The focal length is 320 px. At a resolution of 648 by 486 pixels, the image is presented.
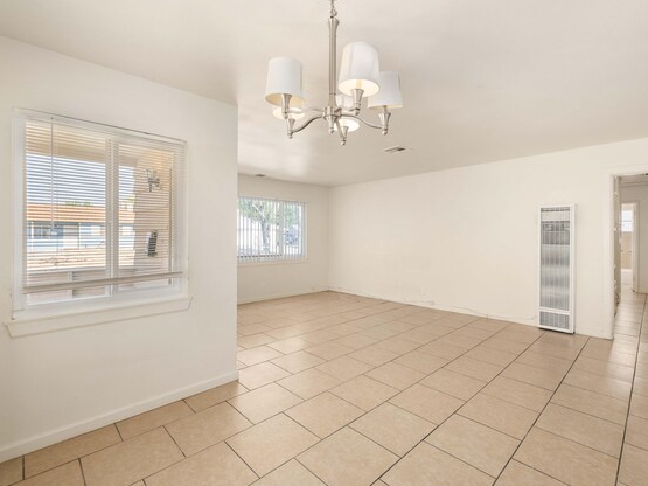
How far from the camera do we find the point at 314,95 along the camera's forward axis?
8.94ft

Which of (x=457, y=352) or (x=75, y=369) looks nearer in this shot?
(x=75, y=369)

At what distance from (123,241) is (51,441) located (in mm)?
1346

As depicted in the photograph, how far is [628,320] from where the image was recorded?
4844mm

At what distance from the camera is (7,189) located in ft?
6.62

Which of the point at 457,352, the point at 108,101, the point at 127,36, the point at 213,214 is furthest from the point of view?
the point at 457,352

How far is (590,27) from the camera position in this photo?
5.77ft

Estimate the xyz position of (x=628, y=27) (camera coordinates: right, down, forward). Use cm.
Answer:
(171, -121, 174)

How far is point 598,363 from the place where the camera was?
10.7 ft

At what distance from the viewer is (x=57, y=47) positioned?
2.11 meters

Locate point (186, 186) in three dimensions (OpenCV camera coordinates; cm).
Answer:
(-113, -47, 271)

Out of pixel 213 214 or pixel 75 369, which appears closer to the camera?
pixel 75 369

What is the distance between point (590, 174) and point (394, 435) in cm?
423

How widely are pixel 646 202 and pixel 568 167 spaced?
4.70m

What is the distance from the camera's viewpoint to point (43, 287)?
2.12m

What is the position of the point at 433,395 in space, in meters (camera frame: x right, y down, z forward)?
(0.93, 1.28, 2.67)

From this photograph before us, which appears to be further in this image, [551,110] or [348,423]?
[551,110]

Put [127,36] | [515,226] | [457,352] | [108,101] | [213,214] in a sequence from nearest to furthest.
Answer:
1. [127,36]
2. [108,101]
3. [213,214]
4. [457,352]
5. [515,226]

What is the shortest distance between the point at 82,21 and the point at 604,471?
3.87 meters

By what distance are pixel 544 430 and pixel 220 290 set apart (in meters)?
2.72

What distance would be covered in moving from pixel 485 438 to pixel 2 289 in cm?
315

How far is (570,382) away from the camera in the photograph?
9.36ft

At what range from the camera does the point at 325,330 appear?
15.1 feet
